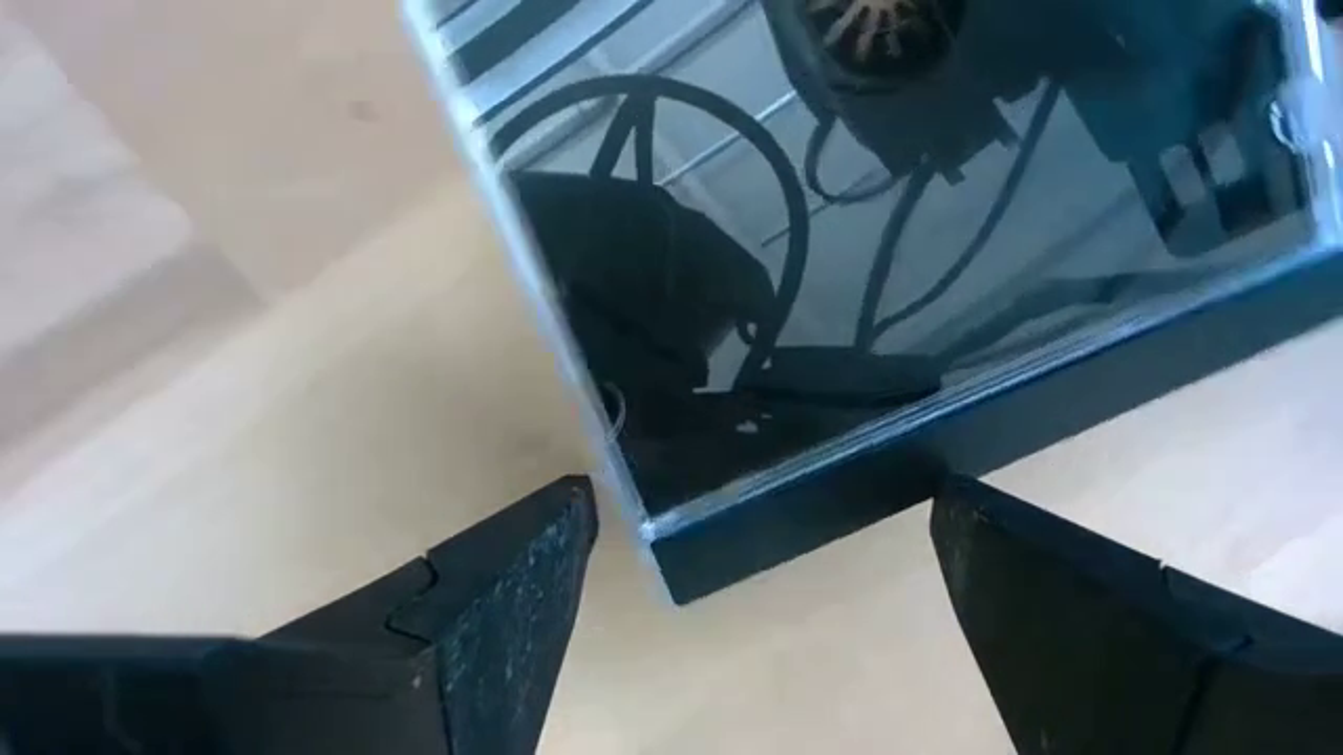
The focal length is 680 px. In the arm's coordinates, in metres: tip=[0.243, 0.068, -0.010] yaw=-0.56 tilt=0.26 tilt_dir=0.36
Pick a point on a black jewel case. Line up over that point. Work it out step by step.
Black jewel case: at (882, 315)
Going straight down, the gripper lands at: (740, 504)
Error right in the picture ≈ 0.022 m
Error up in the picture ≈ 0.030 m
Picture right, in the arm's axes = (cos(yaw), sin(yaw)) = (cos(-0.56), sin(-0.56)) = (0.847, -0.531)
Picture up, in the arm's axes = (-sin(yaw), cos(yaw)) = (0.531, 0.847)
Move = error right * picture right + error up * picture up = 0.022 * (0.847, -0.531) + 0.030 * (0.531, 0.847) = (0.035, 0.014) m
New position = tip + move = (0.243, 0.068) + (0.035, 0.014) = (0.278, 0.082) m
Length of the move = sqrt(0.035^2 + 0.014^2) = 0.038 m
Lined up before the move (within 0.02 m)? 0.038 >= 0.02, so no
